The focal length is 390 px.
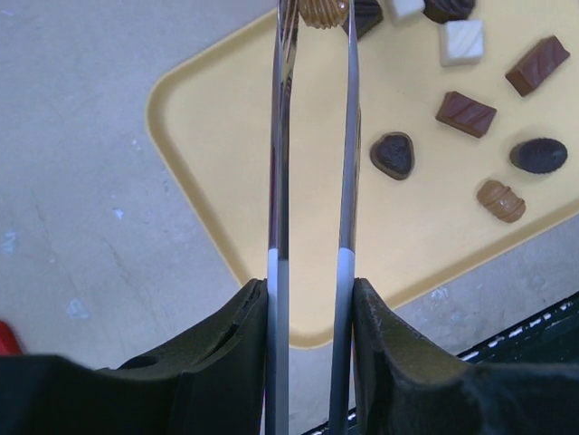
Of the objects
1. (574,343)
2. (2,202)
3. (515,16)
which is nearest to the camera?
(515,16)

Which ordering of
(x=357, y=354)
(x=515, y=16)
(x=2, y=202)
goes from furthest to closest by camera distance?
1. (x=2, y=202)
2. (x=515, y=16)
3. (x=357, y=354)

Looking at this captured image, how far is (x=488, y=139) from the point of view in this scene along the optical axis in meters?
0.262

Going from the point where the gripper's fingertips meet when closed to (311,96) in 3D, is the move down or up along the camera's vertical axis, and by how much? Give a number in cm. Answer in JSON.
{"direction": "up", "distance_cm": 11.0}

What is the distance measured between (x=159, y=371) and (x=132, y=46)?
27.3cm

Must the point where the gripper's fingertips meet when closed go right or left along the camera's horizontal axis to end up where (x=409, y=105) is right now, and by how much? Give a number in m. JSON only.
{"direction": "right", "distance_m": 0.075}

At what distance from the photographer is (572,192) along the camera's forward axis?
0.856ft

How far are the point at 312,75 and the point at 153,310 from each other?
0.212 metres

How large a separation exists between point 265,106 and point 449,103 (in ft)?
0.412

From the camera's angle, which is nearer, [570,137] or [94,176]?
[570,137]

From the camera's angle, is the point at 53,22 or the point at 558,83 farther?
the point at 53,22

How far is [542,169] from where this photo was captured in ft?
0.806

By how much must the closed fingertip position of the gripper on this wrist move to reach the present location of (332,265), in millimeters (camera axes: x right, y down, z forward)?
(24, 10, 142)

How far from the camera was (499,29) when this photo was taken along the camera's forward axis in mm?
250

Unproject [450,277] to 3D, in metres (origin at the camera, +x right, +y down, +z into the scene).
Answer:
(0.117, 0.044, 0.272)

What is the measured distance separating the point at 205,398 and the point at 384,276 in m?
0.234

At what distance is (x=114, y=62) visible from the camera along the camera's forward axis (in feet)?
0.932

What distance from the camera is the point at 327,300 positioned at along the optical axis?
0.966 ft

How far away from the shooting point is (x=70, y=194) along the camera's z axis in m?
0.303

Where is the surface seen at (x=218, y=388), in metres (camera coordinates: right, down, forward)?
(-0.014, 0.033, 0.077)

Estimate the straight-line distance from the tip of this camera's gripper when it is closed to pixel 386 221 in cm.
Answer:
14.8

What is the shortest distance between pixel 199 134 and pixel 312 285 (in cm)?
13.6

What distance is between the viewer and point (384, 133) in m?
0.270

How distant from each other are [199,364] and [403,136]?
0.723 feet

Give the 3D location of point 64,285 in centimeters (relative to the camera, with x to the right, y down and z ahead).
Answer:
(-17.0, 5.2, 31.5)

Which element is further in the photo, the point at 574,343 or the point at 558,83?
the point at 574,343

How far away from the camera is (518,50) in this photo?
25.1 centimetres
